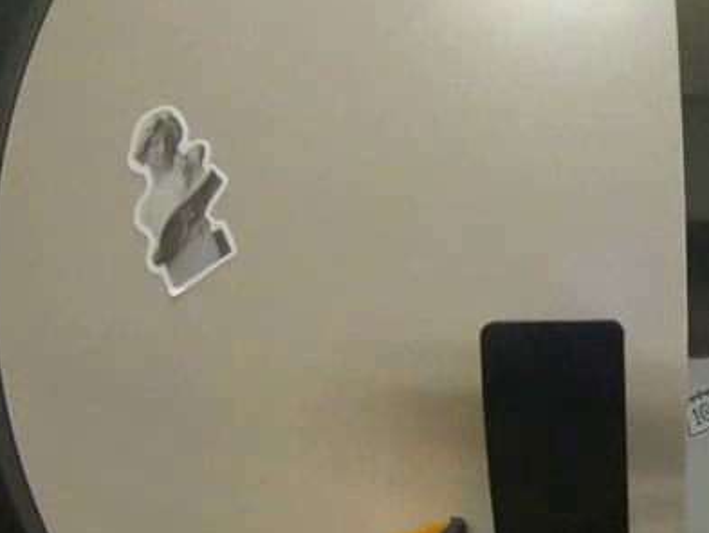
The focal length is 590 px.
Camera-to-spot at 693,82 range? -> Somewhere near 33.5 cm.
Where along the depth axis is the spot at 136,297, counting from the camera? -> The depth is 17.7 cm.
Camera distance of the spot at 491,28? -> That's 14.5 cm.
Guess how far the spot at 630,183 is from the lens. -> About 13.1 cm from the camera.
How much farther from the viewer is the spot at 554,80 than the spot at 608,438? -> Estimated 3.8 cm.
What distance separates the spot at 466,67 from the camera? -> Roughly 14.7 cm from the viewpoint.
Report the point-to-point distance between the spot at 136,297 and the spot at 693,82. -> It comes to 37.5 cm.
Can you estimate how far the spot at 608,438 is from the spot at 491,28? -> 12.3 cm
